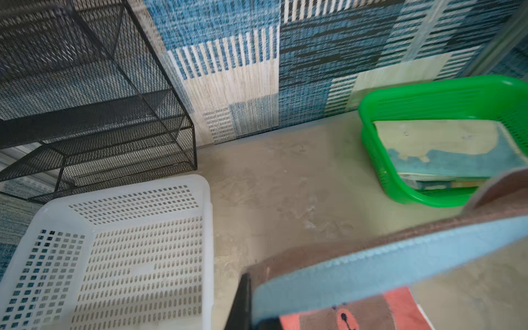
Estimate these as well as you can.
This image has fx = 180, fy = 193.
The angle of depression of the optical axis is 60°.
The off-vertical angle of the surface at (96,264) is 88°.
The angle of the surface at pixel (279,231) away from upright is 90°.
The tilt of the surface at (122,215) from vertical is 16°.
